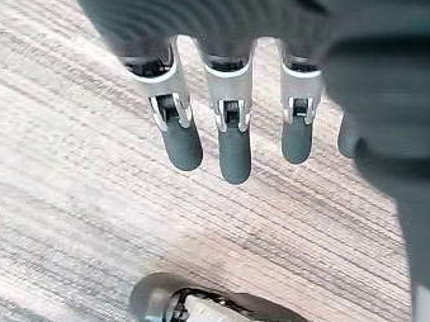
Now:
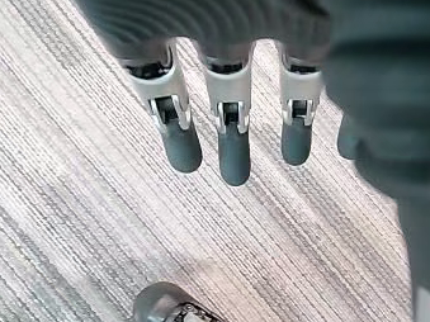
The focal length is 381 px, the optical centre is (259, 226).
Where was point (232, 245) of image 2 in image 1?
[203, 213]
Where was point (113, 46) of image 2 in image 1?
on the gripper
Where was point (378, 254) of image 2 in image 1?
hidden
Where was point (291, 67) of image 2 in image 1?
on the gripper
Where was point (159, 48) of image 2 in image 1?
on the gripper
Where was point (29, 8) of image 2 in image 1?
out of view
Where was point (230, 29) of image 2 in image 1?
on the gripper
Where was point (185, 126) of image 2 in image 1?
on the gripper
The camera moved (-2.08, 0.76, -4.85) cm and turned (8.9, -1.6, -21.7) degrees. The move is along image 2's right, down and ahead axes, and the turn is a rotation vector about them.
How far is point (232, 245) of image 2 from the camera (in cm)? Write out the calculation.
Match in image 1: (203, 213)
Lens distortion: small
Without the rotation = (203, 213) rotated by (-8.9, 1.6, 21.7) degrees = (211, 253)
Shift in x = 211 - 232 = -21 px
Pixels from centre = 211 - 259 = -48 px
Depth = (focal length * move right - pixels from centre * move ahead) / shift = (381 * (-2.08) - (-48) * (-4.85)) / (-21) = (-792.48 - 232.8) / (-21) = -1025.28 / (-21) = 48.8 cm
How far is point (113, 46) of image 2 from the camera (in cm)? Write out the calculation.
Match in image 1: it moves with the camera, so can't triangulate
Depth ≈ 8.9 cm
